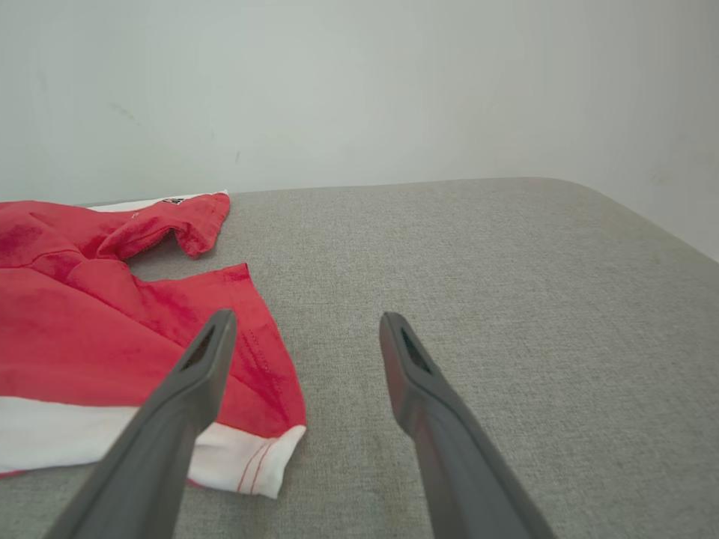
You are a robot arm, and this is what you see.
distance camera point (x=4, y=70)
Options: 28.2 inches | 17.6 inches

17.6 inches

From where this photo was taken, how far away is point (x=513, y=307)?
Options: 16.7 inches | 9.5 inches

9.5 inches

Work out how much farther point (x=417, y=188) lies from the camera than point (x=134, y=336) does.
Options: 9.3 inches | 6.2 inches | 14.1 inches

9.3 inches

